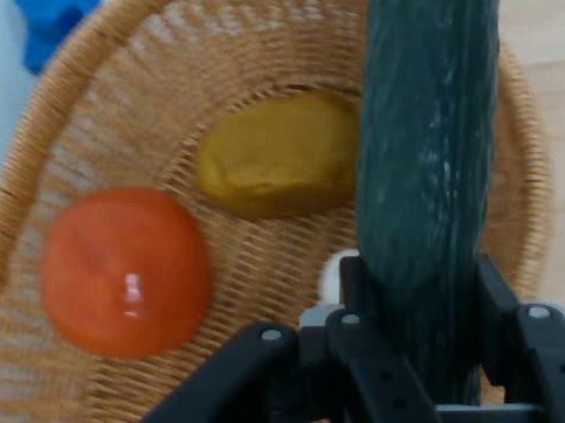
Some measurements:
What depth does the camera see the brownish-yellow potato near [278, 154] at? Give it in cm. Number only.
32.4
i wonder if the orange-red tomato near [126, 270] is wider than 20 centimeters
no
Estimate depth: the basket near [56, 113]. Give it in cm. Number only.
36.7
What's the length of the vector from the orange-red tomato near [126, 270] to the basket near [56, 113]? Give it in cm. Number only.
9.8
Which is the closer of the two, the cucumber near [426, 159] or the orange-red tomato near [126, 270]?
cucumber
